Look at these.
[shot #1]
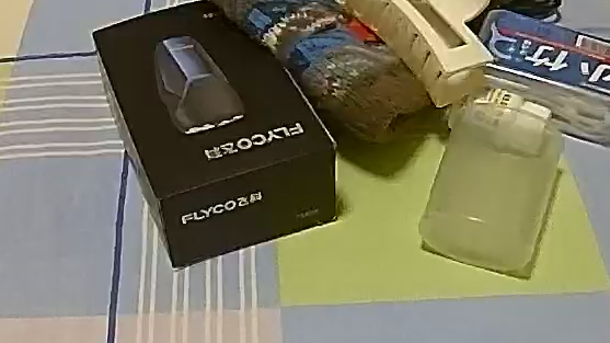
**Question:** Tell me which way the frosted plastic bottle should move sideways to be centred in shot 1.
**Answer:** left

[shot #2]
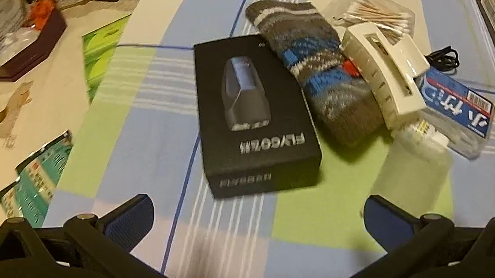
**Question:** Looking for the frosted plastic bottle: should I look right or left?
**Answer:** right

